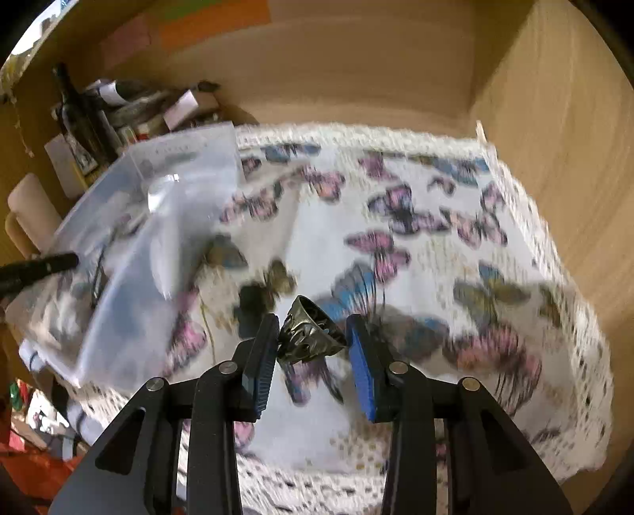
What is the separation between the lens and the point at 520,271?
0.534 ft

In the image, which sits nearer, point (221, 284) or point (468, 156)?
point (221, 284)

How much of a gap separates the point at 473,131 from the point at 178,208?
42.0 centimetres

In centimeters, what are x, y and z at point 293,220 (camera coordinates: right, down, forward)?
(-1.6, -3.9, 22.3)

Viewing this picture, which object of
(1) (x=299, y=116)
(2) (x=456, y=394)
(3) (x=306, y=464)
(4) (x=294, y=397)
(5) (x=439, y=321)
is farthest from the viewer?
(1) (x=299, y=116)

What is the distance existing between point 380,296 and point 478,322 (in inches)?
3.09

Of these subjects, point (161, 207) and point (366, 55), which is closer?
point (161, 207)

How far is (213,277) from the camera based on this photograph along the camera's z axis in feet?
0.611

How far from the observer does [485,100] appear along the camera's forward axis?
0.725 ft

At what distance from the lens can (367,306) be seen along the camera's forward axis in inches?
6.44

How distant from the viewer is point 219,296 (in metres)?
0.175

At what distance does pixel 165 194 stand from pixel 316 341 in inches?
8.21

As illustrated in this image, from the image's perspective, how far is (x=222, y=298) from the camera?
0.174 meters

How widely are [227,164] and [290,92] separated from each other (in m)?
0.197

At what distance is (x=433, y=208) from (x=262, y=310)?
18.9cm

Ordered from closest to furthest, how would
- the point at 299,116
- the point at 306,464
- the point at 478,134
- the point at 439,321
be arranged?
1. the point at 306,464
2. the point at 439,321
3. the point at 478,134
4. the point at 299,116

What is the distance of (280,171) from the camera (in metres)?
0.278

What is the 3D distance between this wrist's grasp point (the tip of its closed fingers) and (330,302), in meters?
0.042

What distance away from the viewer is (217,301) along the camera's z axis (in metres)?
0.172

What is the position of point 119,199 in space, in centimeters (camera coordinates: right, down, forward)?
(-26.0, -8.7, 24.9)

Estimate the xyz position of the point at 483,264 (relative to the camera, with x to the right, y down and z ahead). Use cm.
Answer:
(14.9, 0.1, 17.4)

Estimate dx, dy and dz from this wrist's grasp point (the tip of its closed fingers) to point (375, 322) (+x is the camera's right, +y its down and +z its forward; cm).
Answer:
(4.1, 0.3, 2.6)

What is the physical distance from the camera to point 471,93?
253 mm

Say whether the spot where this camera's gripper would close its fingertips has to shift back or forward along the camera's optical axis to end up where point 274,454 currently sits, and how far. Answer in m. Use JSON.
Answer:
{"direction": "back", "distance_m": 0.024}

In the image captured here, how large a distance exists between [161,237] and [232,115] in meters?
0.308

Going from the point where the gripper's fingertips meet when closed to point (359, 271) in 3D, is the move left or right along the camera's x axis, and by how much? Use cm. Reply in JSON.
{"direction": "right", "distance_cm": 3.6}
